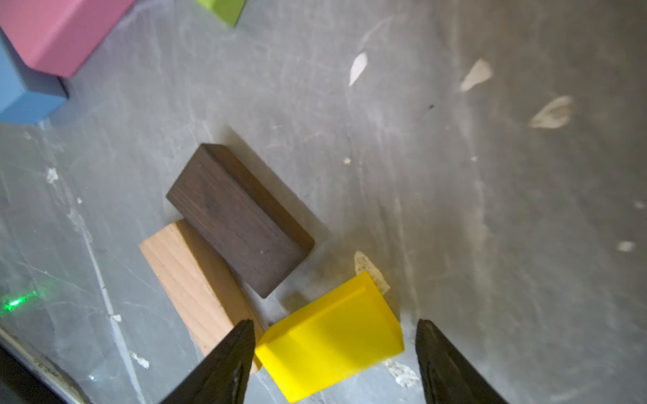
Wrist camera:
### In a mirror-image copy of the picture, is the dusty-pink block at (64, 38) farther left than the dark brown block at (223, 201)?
no

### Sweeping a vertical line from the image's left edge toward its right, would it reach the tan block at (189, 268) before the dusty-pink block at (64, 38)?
no

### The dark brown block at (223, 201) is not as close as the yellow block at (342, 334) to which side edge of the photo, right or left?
right

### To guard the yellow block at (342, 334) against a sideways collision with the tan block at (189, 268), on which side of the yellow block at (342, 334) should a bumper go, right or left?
left

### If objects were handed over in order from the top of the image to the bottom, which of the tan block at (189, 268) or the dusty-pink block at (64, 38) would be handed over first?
the dusty-pink block

